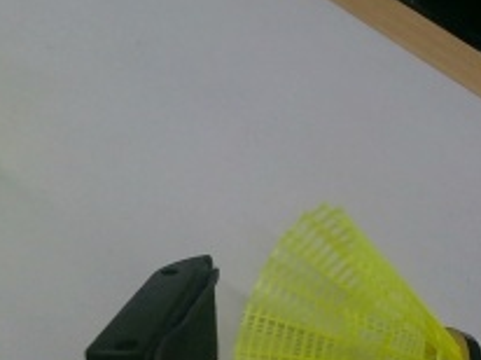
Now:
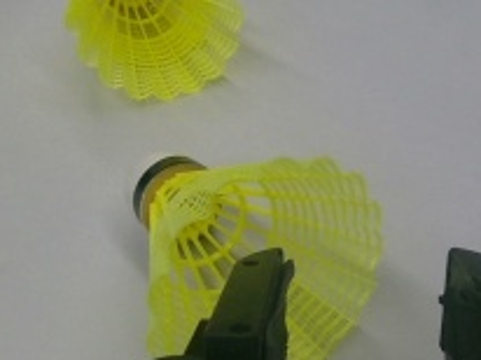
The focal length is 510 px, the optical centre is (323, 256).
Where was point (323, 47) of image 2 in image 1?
[63, 150]
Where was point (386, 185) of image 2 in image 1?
out of view
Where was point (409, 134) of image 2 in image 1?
hidden
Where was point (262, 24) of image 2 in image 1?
out of view
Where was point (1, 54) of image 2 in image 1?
out of view
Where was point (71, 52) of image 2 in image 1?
out of view
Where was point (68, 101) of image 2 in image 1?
out of view
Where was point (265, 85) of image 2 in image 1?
out of view
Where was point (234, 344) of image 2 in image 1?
on the gripper
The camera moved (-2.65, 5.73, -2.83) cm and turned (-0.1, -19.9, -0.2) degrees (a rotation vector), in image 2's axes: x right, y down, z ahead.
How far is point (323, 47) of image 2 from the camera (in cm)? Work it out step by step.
Same point in image 1: (63, 150)
Lens distortion: small
Corrected for the turn = (63, 150) rotated by (0.1, 19.9, 0.2) degrees = (260, 159)
Disparity in y = 159 - 47 = 112 px
Pixels from centre = 159 - 256 = -97 px
Depth = (focal length · move down - pixels from centre · move ahead) / disparity = (510 · 5.73 - (-97) · (-2.83)) / 112 = (2922.3 - 274.51) / 112 = 2647.79 / 112 = 23.6 cm
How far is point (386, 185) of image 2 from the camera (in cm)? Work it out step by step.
Same point in image 1: out of view, so can't triangulate
Depth by eye ≈ 18.5 cm
